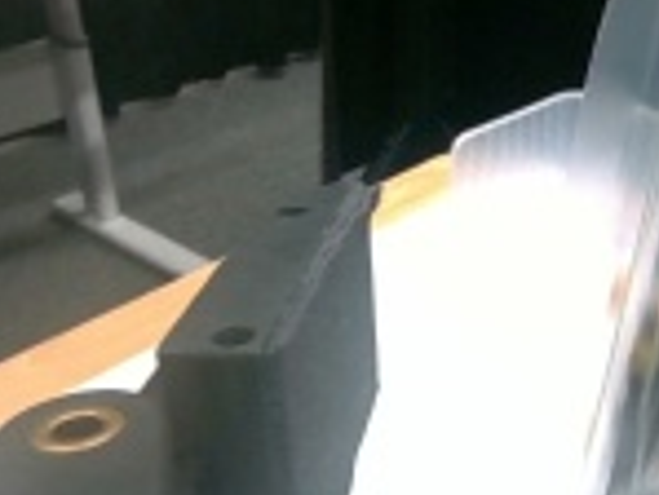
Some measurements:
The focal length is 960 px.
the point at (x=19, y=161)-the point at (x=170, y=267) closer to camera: The point at (x=170, y=267)
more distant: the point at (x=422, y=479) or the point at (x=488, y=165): The point at (x=488, y=165)
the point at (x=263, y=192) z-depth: 226 centimeters
